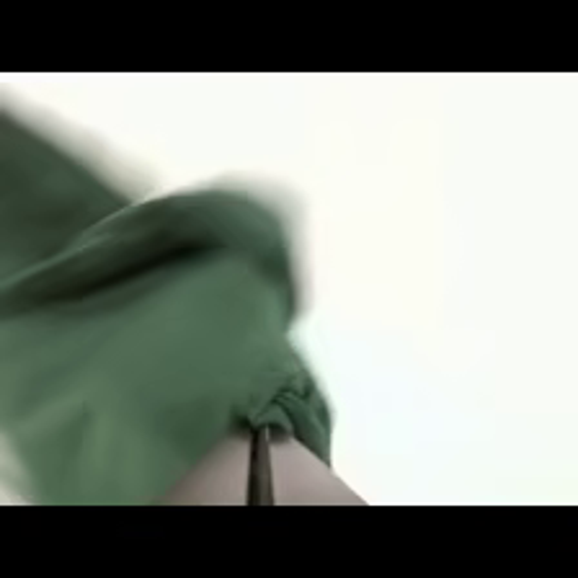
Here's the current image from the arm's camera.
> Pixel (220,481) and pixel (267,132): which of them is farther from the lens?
That's pixel (267,132).
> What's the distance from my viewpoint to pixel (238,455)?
It's 164mm away.
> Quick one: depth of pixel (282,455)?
It's 162mm away.
